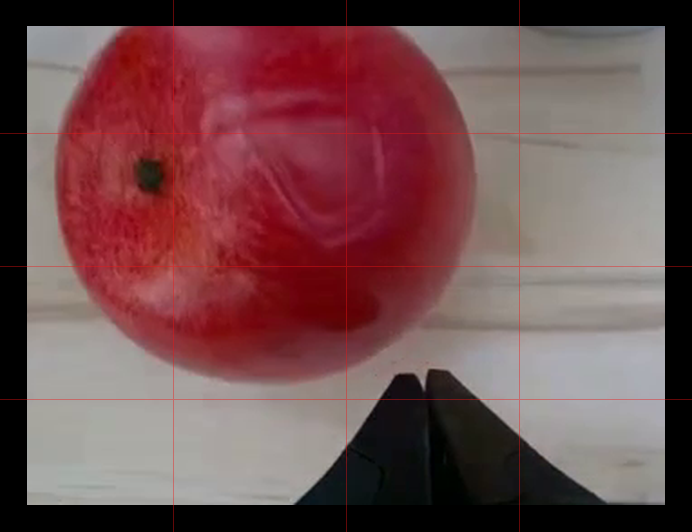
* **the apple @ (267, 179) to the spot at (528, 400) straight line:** 0.09 m.
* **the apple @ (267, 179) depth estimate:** 0.09 m.
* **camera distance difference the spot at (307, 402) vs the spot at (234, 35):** 0.06 m.
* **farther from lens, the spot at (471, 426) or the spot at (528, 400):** The spot at (528, 400).
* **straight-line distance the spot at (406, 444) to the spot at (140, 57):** 0.08 m.
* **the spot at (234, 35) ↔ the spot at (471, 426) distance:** 0.07 m.
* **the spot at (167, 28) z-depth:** 0.10 m.
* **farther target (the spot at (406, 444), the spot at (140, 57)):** The spot at (140, 57).
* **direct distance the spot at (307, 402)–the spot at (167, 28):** 0.10 m.
